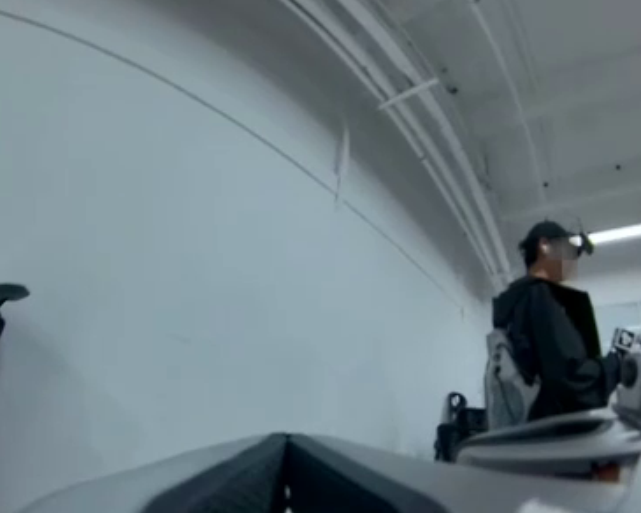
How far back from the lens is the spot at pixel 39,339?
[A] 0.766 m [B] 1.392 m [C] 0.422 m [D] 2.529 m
C

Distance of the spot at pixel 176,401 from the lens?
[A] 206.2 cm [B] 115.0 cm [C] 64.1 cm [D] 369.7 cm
C

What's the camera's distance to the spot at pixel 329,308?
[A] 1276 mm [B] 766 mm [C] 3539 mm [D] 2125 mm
A

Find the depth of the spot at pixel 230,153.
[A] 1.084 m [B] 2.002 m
A

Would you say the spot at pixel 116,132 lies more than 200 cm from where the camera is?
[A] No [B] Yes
A

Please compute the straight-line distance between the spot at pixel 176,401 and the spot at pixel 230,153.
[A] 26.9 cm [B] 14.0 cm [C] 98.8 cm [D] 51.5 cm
C

